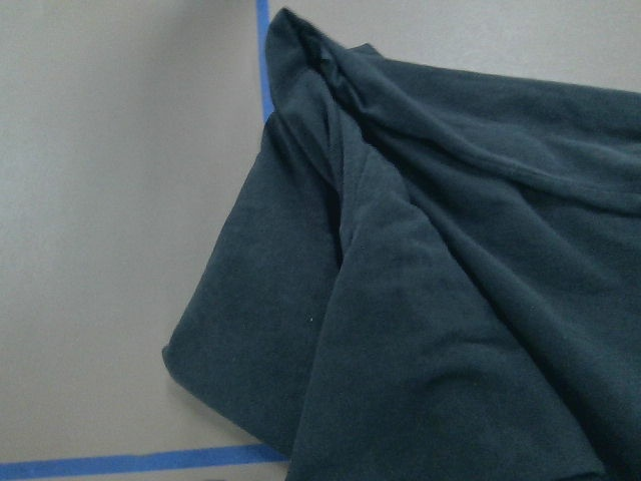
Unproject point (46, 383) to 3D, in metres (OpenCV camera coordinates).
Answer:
(-0.176, 0.092, 0.295)

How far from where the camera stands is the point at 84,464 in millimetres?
275

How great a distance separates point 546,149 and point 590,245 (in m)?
0.061

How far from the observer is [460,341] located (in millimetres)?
230

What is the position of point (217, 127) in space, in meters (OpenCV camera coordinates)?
(-0.075, -0.080, 0.335)

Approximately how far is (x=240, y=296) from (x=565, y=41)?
0.274 meters

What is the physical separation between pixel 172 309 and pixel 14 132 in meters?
0.205

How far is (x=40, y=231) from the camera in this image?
33.1cm

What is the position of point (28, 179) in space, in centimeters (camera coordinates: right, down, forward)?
(-22.0, -4.4, 34.7)

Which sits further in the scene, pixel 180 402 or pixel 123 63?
pixel 123 63

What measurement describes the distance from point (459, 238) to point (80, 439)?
254 millimetres

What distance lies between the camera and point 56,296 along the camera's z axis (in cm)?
31.3

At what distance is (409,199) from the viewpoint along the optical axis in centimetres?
26.1

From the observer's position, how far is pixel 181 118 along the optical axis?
34.2 cm

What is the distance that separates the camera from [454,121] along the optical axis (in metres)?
0.286

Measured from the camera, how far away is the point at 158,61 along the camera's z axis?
1.187 ft

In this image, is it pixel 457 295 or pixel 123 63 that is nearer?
pixel 457 295

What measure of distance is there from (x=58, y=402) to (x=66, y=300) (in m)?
0.065

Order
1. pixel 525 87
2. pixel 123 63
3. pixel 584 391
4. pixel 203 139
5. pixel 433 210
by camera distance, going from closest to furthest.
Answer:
pixel 584 391 → pixel 433 210 → pixel 525 87 → pixel 203 139 → pixel 123 63

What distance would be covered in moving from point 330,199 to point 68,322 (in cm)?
19.2

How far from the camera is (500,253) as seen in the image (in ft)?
0.841

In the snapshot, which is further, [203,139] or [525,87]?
[203,139]

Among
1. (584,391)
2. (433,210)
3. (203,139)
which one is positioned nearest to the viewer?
(584,391)
